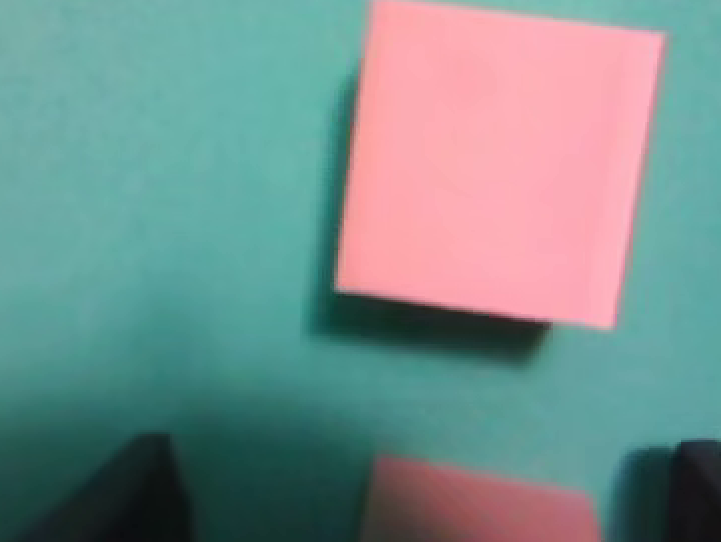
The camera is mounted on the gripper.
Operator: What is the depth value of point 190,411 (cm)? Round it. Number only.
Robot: 14
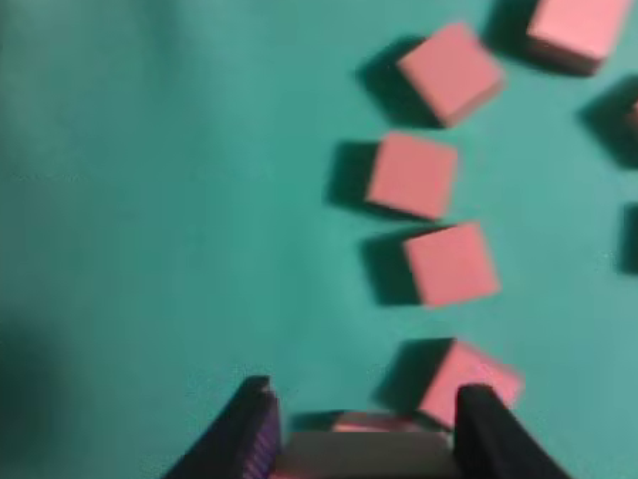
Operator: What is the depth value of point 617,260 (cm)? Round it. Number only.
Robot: 29
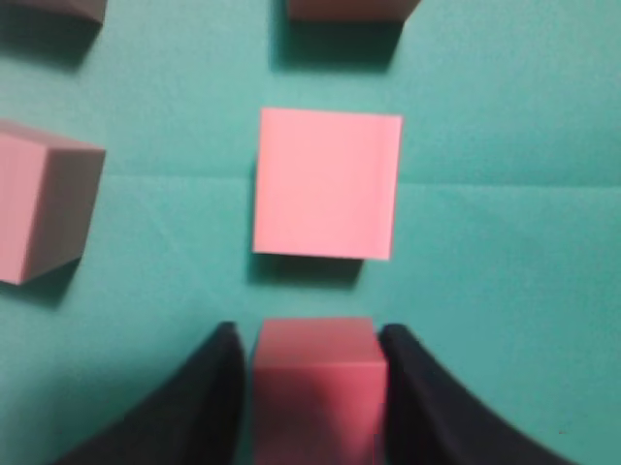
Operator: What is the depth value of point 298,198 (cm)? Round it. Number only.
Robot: 10
